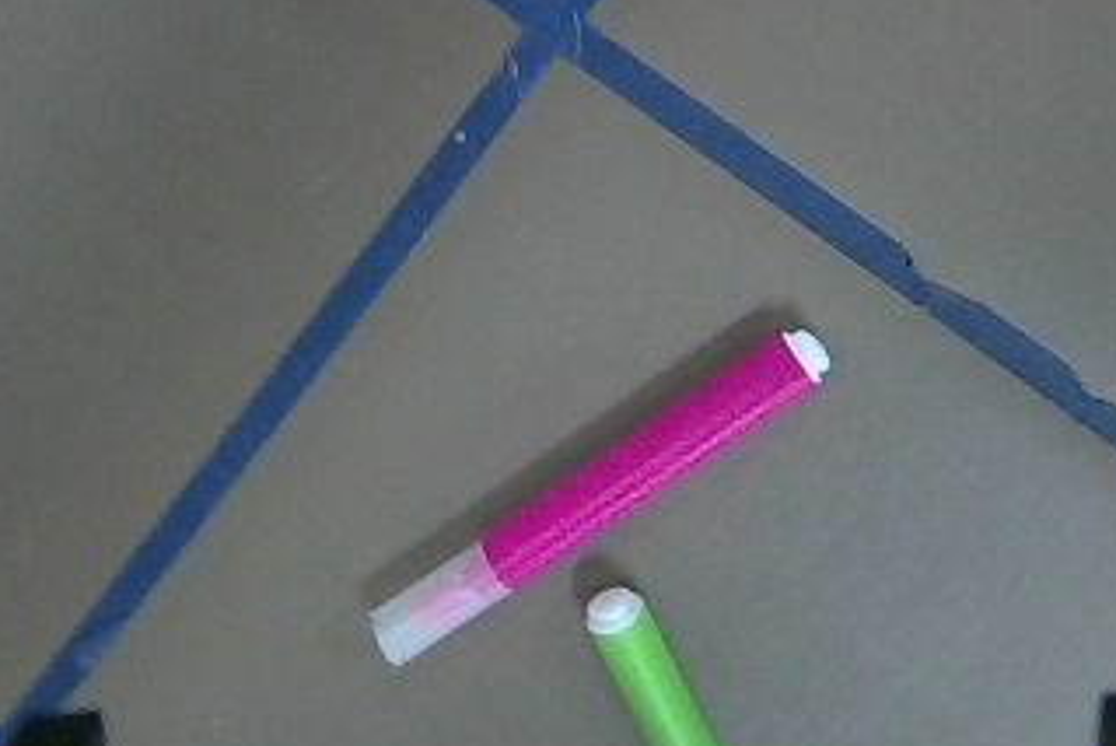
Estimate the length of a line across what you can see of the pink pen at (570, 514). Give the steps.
Real size ≈ 13.2 cm
Opposite edges: (378, 646), (820, 344)
Size in pixels = √((820 − 378)² + (646 − 344)²) = 535 px
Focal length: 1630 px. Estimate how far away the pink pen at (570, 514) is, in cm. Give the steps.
Distance = focal length × real size ÷ size in pixels = 1630 × 13.2 ÷ 535 = 40.2 cm
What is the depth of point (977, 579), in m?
0.408
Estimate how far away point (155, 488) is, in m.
0.401
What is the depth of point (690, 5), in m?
0.372
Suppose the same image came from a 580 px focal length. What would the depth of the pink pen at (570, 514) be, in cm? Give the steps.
Distance = focal length × real size ÷ size in pixels = 580 × 13.2 ÷ 535 = 14.3 cm
